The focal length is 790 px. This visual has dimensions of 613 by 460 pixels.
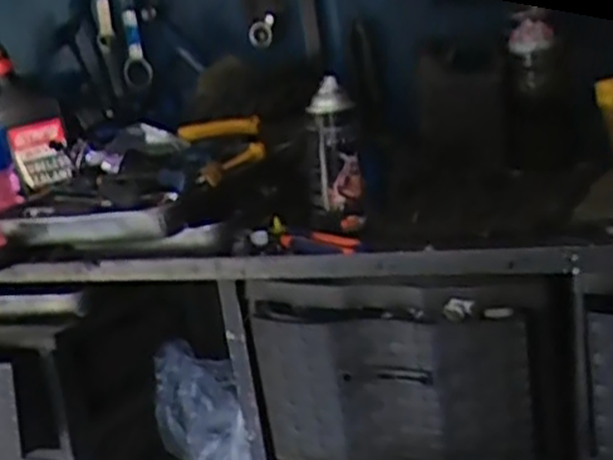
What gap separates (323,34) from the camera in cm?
123.8

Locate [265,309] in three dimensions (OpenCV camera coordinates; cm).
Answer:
(-4.6, 9.0, 89.1)

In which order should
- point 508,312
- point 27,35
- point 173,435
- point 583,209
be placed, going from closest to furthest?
point 508,312 → point 583,209 → point 173,435 → point 27,35

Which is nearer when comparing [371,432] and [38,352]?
[371,432]

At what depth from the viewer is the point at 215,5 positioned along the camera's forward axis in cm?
120.6

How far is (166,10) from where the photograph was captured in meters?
1.22

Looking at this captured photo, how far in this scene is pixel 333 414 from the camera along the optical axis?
2.926ft

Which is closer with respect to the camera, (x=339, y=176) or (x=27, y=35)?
(x=339, y=176)

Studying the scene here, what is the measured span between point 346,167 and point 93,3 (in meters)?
0.56

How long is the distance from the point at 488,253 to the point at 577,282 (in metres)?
0.09

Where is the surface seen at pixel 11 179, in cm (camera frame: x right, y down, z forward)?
(-37.2, -6.4, 98.8)

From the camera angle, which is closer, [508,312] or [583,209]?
[508,312]

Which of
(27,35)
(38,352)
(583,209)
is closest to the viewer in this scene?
(583,209)

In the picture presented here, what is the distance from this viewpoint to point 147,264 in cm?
90.5

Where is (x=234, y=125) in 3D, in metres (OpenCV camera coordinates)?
(-0.096, -0.140, 1.052)

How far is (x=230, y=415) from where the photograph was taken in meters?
1.25

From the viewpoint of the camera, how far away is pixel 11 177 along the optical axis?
0.99 meters

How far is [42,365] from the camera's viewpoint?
41.19 inches

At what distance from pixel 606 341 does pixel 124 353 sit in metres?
0.80

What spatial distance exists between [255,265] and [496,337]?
261 mm

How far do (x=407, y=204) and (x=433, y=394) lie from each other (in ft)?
1.11

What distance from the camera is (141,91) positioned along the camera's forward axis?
136.9cm

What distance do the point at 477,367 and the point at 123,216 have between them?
1.314 ft
